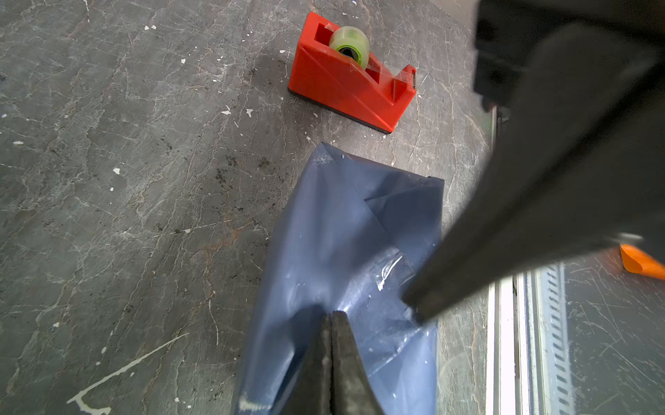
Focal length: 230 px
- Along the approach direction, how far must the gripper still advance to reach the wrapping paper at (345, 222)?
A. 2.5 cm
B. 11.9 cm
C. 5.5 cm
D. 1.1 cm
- A. 2.5 cm
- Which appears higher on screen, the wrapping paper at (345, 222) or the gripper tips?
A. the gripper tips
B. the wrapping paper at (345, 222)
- B. the wrapping paper at (345, 222)
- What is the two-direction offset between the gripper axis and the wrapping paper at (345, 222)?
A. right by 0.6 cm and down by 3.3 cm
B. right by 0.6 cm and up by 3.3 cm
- B. right by 0.6 cm and up by 3.3 cm
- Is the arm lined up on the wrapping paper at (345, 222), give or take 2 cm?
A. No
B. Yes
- A. No
